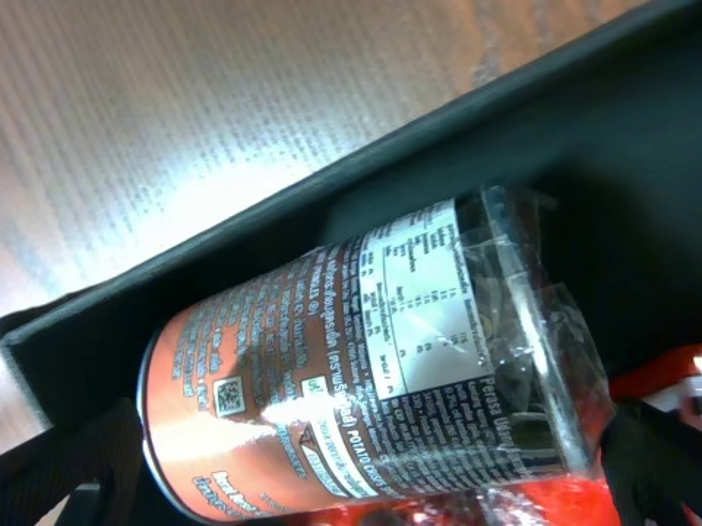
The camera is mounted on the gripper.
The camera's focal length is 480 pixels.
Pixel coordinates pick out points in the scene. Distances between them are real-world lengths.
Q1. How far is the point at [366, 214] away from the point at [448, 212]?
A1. 0.063 m

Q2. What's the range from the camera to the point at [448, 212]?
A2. 0.099 m

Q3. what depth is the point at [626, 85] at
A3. 0.126 m

